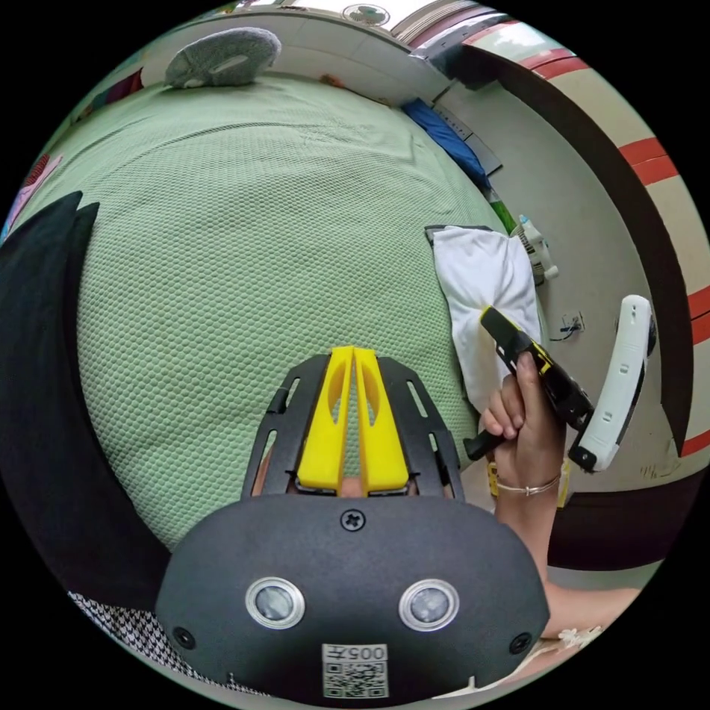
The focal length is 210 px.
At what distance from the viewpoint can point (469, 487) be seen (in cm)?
105.3

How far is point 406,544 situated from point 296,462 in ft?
0.143

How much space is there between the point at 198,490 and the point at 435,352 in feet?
1.125

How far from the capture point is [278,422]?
0.077m

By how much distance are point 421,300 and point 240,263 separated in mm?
253

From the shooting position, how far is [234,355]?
0.183 meters

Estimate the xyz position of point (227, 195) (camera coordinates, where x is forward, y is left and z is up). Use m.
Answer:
(0.197, 0.167, 0.209)

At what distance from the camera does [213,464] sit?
0.511 feet

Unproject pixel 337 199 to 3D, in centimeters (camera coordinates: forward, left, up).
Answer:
(28.6, 2.8, 25.1)

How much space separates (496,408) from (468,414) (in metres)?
0.123

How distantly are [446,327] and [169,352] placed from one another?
367 millimetres

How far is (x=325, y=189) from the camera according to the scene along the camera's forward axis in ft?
0.900

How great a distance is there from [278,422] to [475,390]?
31.1cm

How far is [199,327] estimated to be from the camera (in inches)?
6.70

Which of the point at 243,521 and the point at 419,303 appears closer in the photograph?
the point at 243,521

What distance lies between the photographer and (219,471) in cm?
15.7

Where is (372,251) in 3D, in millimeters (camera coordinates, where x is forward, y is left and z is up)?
(286, -25, 151)

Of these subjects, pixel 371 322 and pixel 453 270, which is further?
pixel 453 270

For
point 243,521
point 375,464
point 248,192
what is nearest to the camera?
point 243,521

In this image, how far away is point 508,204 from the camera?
2.639 ft

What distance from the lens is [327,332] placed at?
233 mm

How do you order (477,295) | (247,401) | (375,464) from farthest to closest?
(477,295) → (247,401) → (375,464)

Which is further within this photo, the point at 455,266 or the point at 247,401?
the point at 455,266
